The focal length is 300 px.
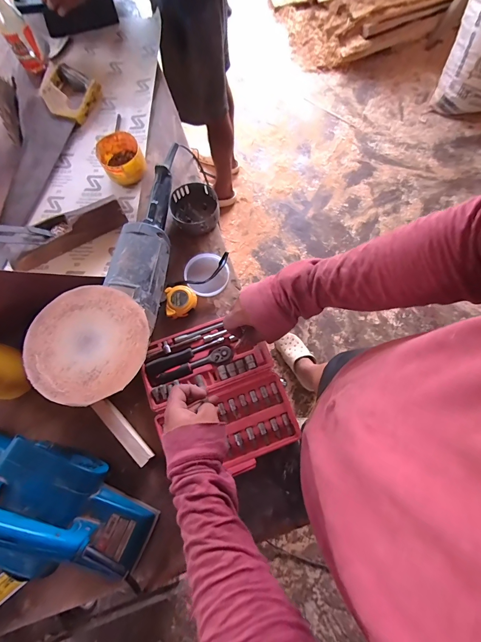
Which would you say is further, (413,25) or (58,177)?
(413,25)

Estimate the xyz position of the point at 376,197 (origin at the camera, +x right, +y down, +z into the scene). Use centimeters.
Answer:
(71.6, -65.1, 158.5)

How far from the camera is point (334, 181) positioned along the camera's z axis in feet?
5.279

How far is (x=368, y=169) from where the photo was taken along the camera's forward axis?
1623 mm

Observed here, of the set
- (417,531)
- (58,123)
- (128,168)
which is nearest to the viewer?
(417,531)

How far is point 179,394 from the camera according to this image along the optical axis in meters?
0.441

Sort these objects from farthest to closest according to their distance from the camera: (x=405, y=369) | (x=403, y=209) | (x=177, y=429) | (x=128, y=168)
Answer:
(x=403, y=209) → (x=128, y=168) → (x=177, y=429) → (x=405, y=369)

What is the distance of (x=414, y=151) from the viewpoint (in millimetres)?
1638

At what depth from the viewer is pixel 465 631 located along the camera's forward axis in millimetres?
137

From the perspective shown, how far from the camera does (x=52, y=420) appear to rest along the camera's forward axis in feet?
1.866

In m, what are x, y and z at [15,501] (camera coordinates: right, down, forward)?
(-0.324, 0.260, 0.434)

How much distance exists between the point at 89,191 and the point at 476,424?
0.798 meters

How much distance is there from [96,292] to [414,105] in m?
2.082

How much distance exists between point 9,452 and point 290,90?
6.902 ft

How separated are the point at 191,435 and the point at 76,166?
0.687 metres

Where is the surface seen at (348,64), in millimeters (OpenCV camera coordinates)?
(621, -1479, 1741)

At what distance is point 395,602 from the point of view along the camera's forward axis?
0.563ft

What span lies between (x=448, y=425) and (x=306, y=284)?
262mm

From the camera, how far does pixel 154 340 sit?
0.576 meters

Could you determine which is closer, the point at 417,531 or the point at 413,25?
the point at 417,531

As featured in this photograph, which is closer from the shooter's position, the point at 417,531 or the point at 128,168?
the point at 417,531

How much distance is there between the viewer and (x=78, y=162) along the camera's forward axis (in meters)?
0.715

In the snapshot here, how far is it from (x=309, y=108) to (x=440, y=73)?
79.1 cm
